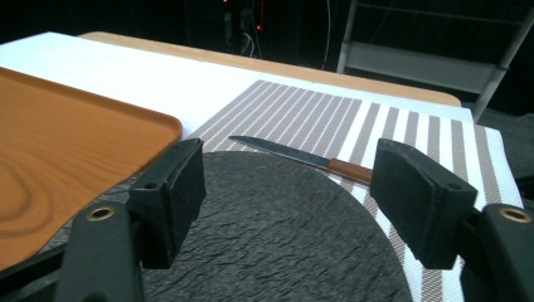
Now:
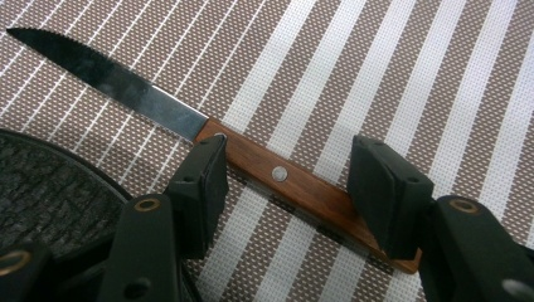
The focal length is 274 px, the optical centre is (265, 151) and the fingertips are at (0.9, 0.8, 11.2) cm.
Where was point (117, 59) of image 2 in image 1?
[281, 143]
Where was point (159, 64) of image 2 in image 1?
[300, 144]
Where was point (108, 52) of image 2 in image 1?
[275, 141]
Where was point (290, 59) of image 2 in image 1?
[360, 138]
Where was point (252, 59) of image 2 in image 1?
[343, 139]
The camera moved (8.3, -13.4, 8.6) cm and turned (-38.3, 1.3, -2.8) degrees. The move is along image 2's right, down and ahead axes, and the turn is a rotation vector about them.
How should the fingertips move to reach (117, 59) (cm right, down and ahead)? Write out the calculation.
In image 1: (281, 143)
Lens distortion: small
Corrected for the turn = (281, 143) rotated by (38.3, -1.3, 2.8) degrees = (284, -77)
Disparity in x = 284 - 117 = 167 px
Pixels from centre = 284 - 265 = 19 px
Depth = (focal length * move right - pixels from centre * move ahead) / disparity = (274 * 8.3 - 19 * 8.6) / 167 = (2274.2 - 163.4) / 167 = 2110.8 / 167 = 12.6 cm
Right of the camera = (x - centre x) * depth / focal length = (117 - 265) * 12.6 / 274 = -6.8 cm
Down from the camera = (y - centre y) * depth / focal length = (59 - 151) * 12.6 / 274 = -4.2 cm
From the fingertips = (right, down, depth) - fingertips = (-6.8, -4.2, 12.6) - (0.9, 0.8, 11.2) = (-7.7, -5.0, 1.4) cm
If I closed now, would that point be between the fingertips? no
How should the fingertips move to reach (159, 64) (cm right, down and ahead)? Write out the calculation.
In image 1: (300, 144)
Lens distortion: small
Corrected for the turn = (300, 144) rotated by (38.3, -1.3, 2.8) degrees = (309, -74)
Disparity in x = 309 - 159 = 150 px
Pixels from centre = 309 - 265 = 44 px
Depth = (focal length * move right - pixels from centre * move ahead) / disparity = (274 * 8.3 - 44 * 8.6) / 150 = (2274.2 - 378.4) / 150 = 1895.8 / 150 = 12.6 cm
Right of the camera = (x - centre x) * depth / focal length = (159 - 265) * 12.6 / 274 = -4.9 cm
Down from the camera = (y - centre y) * depth / focal length = (64 - 151) * 12.6 / 274 = -4.0 cm
From the fingertips = (right, down, depth) - fingertips = (-4.9, -4.0, 12.6) - (0.9, 0.8, 11.2) = (-5.8, -4.8, 1.4) cm
If I closed now, would that point be between the fingertips? no
